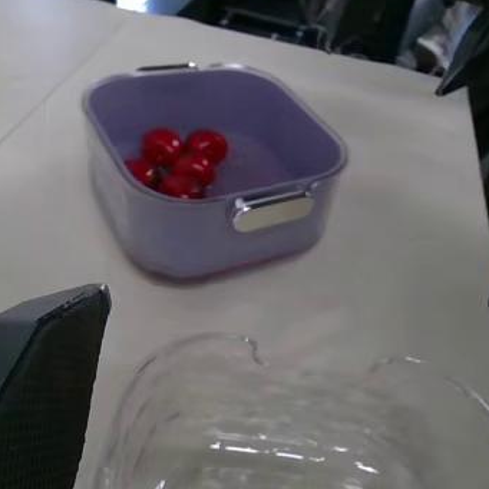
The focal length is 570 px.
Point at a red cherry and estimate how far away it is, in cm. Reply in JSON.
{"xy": [164, 146], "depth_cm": 39.8}
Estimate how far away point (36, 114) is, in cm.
46.9
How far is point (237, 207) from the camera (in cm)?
30.7
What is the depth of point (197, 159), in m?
0.39
